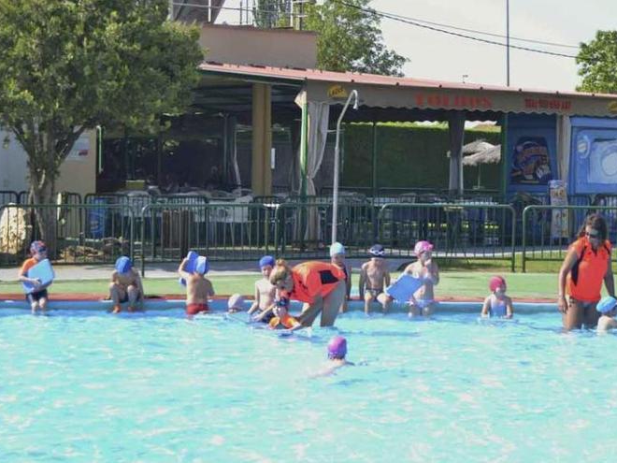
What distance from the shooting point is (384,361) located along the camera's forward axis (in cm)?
1314

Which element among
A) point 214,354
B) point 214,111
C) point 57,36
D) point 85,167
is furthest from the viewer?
point 214,111

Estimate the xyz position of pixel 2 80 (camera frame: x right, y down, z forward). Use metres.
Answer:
(-5.15, -2.53, 19.56)

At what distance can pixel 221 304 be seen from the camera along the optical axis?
15929mm

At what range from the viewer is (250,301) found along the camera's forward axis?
1597 cm

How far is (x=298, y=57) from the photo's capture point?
3162 cm

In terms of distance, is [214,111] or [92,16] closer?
[92,16]

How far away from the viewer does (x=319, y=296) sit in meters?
14.1

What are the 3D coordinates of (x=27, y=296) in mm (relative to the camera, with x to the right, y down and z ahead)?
(-3764, 877, 15590)

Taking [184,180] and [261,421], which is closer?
[261,421]

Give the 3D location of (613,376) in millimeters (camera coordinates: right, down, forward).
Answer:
(3284, 1559, 12563)

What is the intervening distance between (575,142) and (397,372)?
15488 millimetres

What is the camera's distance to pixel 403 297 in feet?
51.6

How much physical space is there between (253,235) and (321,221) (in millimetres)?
2415

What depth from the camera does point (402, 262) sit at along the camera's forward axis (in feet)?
67.4

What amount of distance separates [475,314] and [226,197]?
1035 centimetres

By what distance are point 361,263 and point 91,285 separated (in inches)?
209

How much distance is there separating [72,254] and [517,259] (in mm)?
8099

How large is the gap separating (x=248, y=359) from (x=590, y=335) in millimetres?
4193

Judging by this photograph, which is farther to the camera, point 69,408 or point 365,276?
point 365,276

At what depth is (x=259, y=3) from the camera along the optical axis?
34.1 metres

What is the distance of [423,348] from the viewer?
46.0 ft

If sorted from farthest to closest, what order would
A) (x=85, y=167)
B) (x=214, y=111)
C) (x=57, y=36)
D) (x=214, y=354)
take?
(x=214, y=111)
(x=85, y=167)
(x=57, y=36)
(x=214, y=354)
